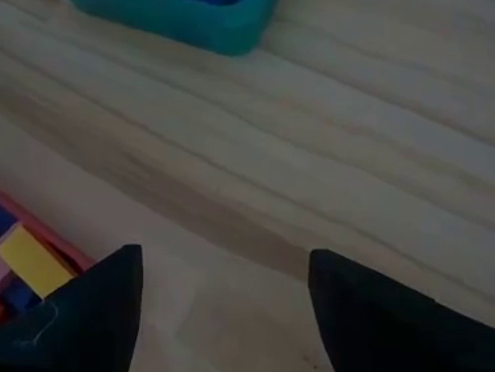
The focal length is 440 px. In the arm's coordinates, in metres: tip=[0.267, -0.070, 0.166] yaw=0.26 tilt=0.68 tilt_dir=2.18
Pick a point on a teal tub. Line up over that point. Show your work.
Teal tub: at (220, 27)
Spot straight below the gripper: (282, 290)
Gap right in the picture ≈ -0.028 m
Gap up in the picture ≈ 0.168 m
Picture right, in the arm's axes = (cos(yaw), sin(yaw)) = (cos(0.26), sin(0.26)) = (0.966, 0.257)
Picture up, in the arm's axes = (-sin(yaw), cos(yaw)) = (-0.257, 0.966)
Move = gap right · picture right + gap up · picture up = -0.028 · (0.966, 0.257) + 0.168 · (-0.257, 0.966) = (-0.070, 0.155) m
Goal = tip + move = (0.267, -0.070) + (-0.070, 0.155) = (0.197, 0.085) m
Distance to move = √((-0.070)² + 0.155²) = 0.170 m
Lined up already (within 0.02 m)? 0.170 ≥ 0.02, so no
